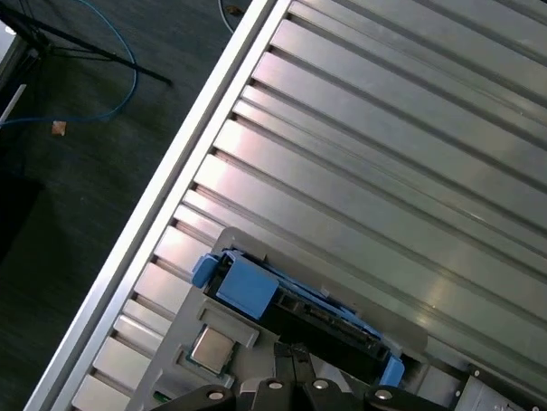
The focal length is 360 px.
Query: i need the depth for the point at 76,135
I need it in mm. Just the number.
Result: 1193
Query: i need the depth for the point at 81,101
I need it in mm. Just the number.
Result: 1207
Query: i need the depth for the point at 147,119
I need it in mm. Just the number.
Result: 1202
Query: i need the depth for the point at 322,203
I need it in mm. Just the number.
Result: 348
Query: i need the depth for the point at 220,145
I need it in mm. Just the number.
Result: 352
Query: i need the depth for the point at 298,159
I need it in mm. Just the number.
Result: 352
